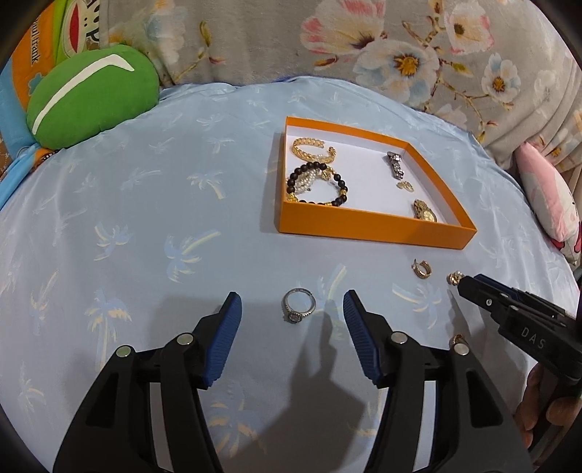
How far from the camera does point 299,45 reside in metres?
0.369

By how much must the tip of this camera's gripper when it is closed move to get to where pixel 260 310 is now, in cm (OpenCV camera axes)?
(-1.9, 1.1, 0.2)

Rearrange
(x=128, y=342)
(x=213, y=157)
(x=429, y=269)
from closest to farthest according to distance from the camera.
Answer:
1. (x=128, y=342)
2. (x=429, y=269)
3. (x=213, y=157)

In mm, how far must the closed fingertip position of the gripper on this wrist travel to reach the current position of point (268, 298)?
17

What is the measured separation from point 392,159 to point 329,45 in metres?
0.327

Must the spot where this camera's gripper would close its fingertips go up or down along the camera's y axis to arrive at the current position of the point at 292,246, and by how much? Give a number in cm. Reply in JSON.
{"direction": "up", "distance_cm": 2.7}

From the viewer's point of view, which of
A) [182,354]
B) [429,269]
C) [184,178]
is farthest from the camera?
[184,178]

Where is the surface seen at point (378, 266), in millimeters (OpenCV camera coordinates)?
(70, 24, 169)

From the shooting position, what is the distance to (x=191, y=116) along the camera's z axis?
324mm

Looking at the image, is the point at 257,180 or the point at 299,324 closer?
the point at 299,324

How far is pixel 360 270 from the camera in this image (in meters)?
0.165

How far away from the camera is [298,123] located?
0.298 metres

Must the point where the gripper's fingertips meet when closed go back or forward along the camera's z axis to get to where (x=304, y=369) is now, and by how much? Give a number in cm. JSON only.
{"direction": "back", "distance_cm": 2.0}

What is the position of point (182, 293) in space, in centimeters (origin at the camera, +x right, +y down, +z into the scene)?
(-7.1, 3.7, 13.1)

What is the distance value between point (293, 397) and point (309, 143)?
11.62 inches

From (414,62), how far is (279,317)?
1.966 ft

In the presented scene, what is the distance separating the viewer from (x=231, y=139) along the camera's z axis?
28.2 centimetres

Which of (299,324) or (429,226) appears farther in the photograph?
(429,226)

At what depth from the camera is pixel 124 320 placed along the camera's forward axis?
10.7 cm

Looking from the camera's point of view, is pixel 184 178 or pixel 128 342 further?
pixel 184 178

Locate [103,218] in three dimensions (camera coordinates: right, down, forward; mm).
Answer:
(-180, -17, 158)

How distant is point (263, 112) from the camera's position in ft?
1.160

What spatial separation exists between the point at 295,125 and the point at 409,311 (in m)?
0.281

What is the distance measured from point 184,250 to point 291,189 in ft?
0.356

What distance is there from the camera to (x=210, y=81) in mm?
431

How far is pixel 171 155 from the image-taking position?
0.798 ft

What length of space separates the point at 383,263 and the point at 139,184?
0.254 meters
